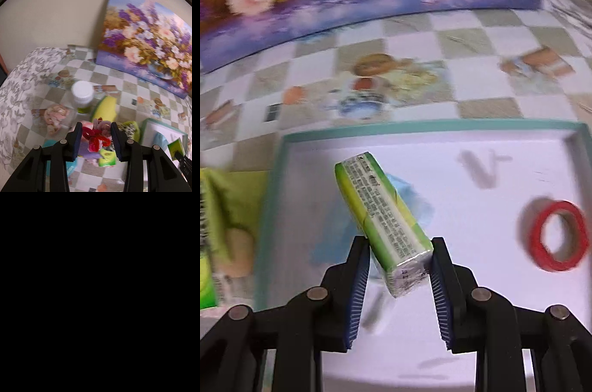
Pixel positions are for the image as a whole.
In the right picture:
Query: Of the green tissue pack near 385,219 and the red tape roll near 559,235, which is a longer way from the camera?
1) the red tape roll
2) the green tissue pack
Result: 1) the red tape roll
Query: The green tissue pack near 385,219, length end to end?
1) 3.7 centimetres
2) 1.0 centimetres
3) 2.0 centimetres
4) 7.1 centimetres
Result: 4) 7.1 centimetres
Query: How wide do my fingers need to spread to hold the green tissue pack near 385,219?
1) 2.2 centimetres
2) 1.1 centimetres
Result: 1) 2.2 centimetres
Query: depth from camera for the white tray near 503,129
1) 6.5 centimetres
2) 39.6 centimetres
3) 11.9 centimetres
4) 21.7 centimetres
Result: 4) 21.7 centimetres
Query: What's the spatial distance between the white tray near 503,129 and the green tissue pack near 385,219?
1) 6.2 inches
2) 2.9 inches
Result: 1) 6.2 inches
